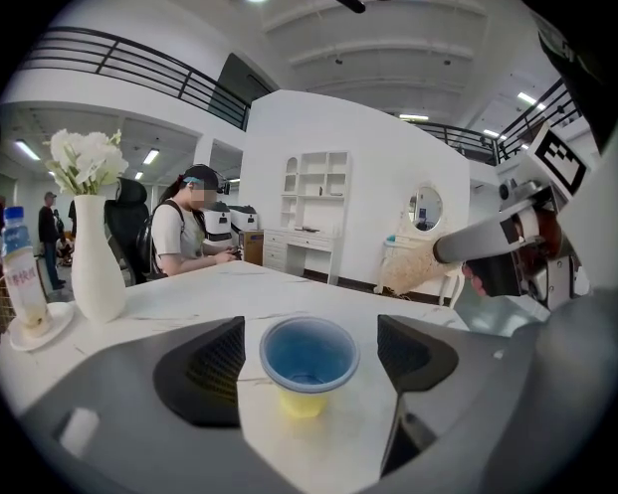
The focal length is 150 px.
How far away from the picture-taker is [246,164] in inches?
108.86

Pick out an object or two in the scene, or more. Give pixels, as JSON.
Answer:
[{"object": "cup", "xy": [308, 355]}]

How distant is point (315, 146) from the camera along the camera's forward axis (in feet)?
7.004

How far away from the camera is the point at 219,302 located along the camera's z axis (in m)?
0.268

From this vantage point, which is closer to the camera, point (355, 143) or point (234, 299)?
point (234, 299)

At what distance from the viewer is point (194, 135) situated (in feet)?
6.241

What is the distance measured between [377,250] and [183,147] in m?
4.552

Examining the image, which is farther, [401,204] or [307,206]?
[307,206]

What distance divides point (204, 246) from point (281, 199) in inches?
61.80

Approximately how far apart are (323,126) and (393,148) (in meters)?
1.146

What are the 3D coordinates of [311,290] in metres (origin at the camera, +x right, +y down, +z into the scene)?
(0.007, 0.112, 0.373)

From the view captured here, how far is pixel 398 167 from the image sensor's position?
172.2 centimetres

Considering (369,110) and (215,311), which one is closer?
(215,311)

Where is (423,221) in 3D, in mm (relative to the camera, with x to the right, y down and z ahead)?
(1515, -341, 1693)

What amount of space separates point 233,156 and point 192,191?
3508 mm

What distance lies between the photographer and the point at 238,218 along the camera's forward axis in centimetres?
223.5

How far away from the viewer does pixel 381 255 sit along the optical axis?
6.451ft

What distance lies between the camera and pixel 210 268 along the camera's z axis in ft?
1.411
